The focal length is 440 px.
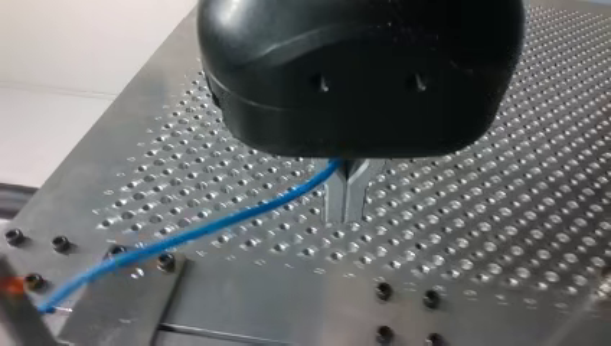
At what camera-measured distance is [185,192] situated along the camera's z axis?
337 millimetres

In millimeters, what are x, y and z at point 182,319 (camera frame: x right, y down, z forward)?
(-74, 80, 257)

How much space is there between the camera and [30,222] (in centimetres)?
29.9

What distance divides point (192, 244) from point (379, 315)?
0.13 meters

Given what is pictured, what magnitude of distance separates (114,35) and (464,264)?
4.765 ft

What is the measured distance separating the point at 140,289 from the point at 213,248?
0.174ft

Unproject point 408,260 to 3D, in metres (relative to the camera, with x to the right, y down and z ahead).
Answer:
(0.069, 0.054, 0.305)

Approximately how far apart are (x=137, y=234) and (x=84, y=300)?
5.7 centimetres

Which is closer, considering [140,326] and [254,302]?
[140,326]

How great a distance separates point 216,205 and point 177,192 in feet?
0.11

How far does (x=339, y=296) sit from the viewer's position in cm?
27.8

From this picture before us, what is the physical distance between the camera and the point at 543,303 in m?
0.29

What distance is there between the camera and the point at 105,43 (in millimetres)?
1460

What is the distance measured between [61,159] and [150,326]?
51.58 inches

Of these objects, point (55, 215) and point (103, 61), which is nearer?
point (55, 215)

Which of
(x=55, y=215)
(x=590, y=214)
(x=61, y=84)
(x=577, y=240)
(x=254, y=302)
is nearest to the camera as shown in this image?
(x=254, y=302)

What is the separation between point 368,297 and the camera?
0.28m

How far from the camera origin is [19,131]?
1432 millimetres

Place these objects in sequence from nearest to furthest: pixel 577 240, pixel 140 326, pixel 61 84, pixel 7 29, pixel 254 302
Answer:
pixel 140 326, pixel 254 302, pixel 577 240, pixel 7 29, pixel 61 84

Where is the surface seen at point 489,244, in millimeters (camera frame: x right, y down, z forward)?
(133, 45, 324)

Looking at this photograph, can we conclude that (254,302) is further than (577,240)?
No

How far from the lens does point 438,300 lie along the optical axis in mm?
282

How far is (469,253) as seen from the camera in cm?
31.5
